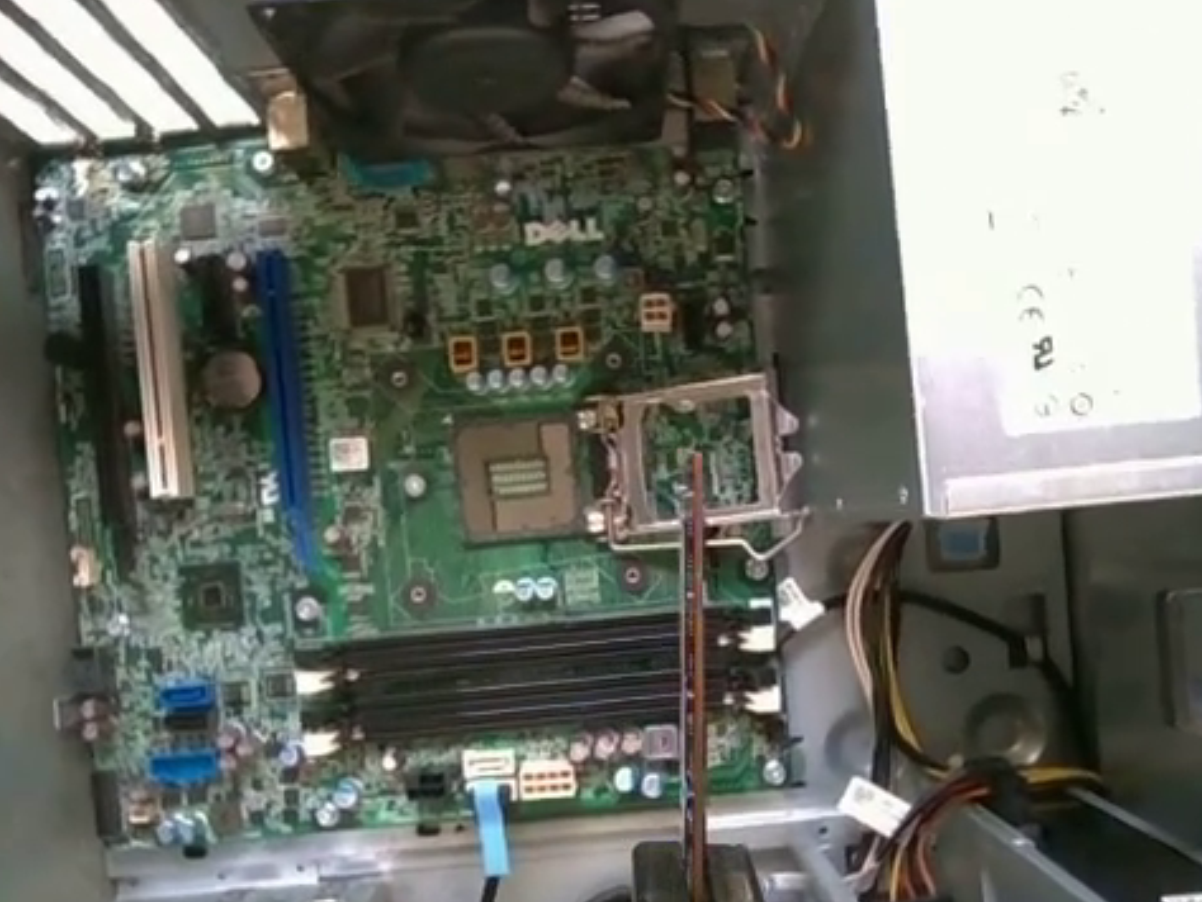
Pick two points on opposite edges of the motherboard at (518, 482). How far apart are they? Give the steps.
Physical span ≈ 25.0 cm
Opposite edges: (68, 501), (793, 471)
Span in the image = sqrt((793 - 68)^2 + (501 - 471)^2) = 726 px
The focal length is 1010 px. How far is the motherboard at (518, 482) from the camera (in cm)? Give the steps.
Distance from the camera = focal length * physical span / span in the image = 1010 * 25.0 / 726 = 34.8 cm
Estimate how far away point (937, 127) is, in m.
0.207
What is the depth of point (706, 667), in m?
0.348
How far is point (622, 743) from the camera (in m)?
0.343
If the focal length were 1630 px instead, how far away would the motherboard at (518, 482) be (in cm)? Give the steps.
Distance from the camera = focal length * physical span / span in the image = 1630 * 25.0 / 726 = 56.1 cm
